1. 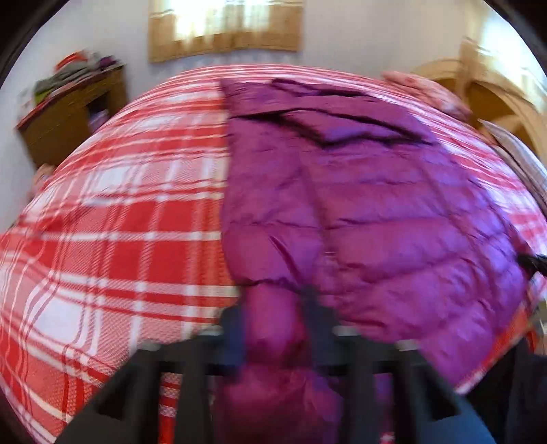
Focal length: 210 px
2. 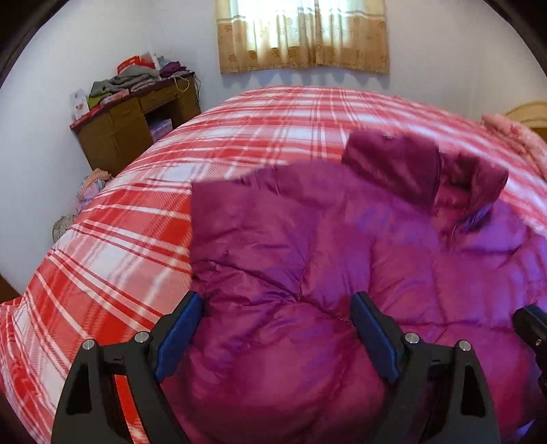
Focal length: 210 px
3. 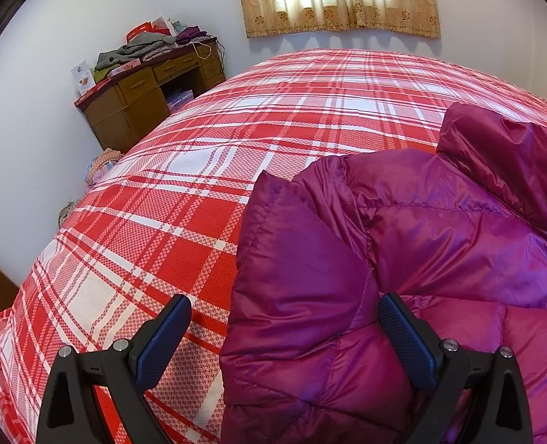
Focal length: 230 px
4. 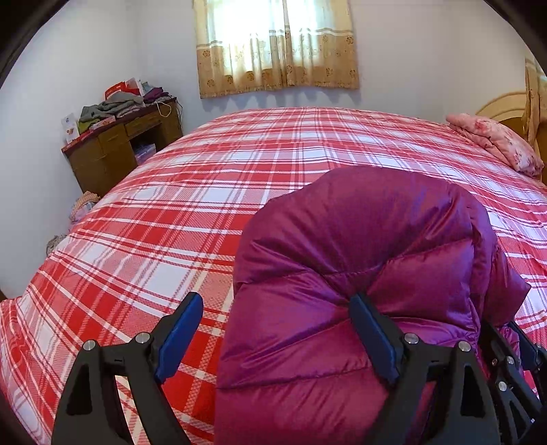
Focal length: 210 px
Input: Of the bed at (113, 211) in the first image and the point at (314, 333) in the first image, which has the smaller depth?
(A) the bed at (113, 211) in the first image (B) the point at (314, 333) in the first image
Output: (B)
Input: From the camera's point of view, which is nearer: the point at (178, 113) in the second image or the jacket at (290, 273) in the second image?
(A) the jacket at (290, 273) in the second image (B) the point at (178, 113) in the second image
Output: (A)
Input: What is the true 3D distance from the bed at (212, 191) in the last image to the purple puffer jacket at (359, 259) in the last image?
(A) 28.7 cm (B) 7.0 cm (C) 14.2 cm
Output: (A)
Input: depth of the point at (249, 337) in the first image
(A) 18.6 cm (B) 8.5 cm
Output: (B)
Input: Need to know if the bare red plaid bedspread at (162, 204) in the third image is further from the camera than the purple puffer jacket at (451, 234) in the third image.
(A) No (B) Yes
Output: (B)
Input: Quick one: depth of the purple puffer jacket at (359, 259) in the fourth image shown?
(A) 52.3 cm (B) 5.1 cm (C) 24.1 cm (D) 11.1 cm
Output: (D)
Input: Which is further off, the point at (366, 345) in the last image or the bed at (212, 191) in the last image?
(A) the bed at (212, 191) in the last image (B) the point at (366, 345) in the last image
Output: (A)
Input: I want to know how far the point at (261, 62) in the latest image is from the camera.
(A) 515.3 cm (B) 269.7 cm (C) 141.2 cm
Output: (C)
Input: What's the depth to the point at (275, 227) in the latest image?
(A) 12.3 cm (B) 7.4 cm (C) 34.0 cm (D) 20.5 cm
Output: (A)
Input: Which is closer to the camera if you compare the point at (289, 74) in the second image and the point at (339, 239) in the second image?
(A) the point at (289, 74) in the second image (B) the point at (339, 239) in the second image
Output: (B)
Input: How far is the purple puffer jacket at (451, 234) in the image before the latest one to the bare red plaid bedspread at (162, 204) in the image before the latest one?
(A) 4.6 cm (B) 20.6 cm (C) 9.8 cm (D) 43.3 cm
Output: (B)
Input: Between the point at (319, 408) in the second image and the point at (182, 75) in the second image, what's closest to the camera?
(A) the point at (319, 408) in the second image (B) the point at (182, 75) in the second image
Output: (A)
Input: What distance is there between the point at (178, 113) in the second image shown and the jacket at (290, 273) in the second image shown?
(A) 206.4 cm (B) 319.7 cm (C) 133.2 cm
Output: (A)
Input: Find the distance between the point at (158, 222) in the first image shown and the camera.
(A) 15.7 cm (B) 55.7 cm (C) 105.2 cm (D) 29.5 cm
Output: (A)
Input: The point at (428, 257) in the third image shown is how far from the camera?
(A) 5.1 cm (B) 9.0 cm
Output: (B)
